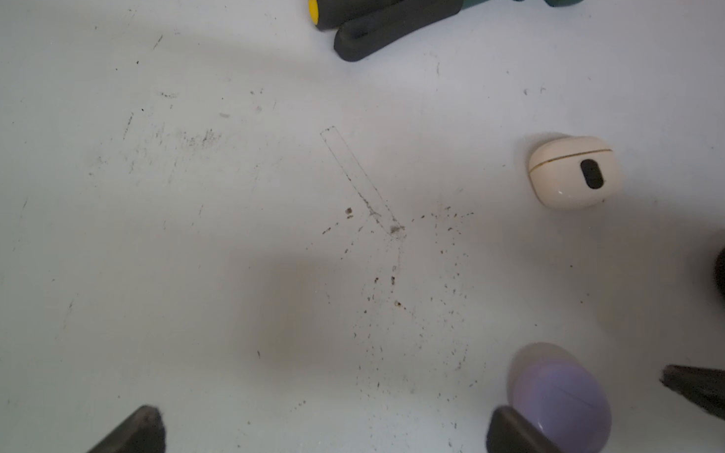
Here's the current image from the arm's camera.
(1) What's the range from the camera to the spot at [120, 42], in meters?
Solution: roughly 0.232m
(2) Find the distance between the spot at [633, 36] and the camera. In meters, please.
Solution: roughly 0.303m
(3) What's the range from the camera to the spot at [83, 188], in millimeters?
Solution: roughly 197mm
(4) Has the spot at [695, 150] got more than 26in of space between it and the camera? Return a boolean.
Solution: false
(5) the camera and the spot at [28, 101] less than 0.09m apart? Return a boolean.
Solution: false
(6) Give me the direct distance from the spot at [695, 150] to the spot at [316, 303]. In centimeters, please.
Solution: roughly 30.0cm
